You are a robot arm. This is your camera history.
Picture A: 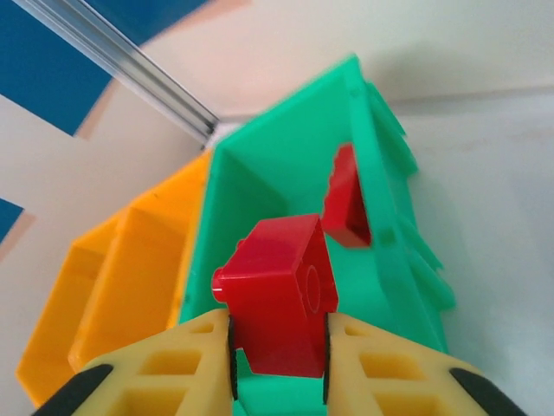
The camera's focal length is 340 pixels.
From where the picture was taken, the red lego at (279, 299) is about 8 centimeters away.
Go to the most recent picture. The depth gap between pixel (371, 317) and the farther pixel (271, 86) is 17 centimeters.
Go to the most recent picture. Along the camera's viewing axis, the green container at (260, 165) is 26 centimeters out.
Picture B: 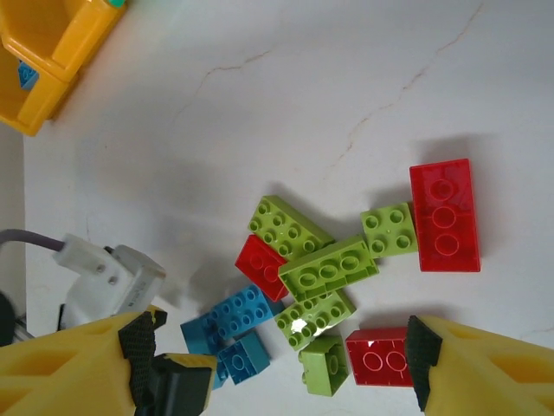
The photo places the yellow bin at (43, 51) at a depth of 38 centimeters.
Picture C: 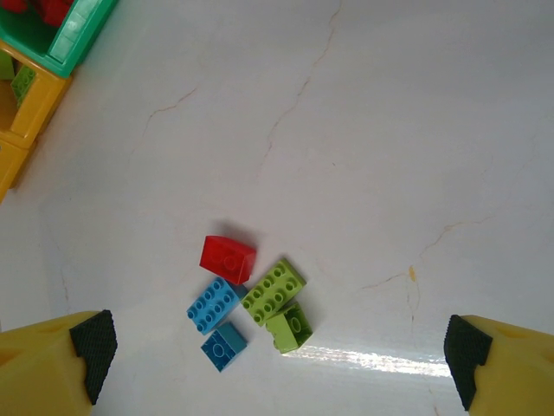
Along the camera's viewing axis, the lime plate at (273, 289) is 31 centimeters out.
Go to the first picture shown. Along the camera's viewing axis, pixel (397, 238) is 12 centimeters out.
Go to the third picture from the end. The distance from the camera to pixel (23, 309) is 44 centimeters.
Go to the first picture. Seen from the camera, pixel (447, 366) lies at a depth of 6 centimeters.
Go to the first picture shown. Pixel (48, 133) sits 42 centimeters from the camera.
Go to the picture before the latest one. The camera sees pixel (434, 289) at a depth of 22 centimeters.
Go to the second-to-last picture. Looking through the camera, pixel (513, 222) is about 20 centimeters away.
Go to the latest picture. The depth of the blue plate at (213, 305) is 33 centimeters.
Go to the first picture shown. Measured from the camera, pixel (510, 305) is 15 centimeters away.
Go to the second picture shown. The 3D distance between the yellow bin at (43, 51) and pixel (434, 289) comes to 46 centimeters.
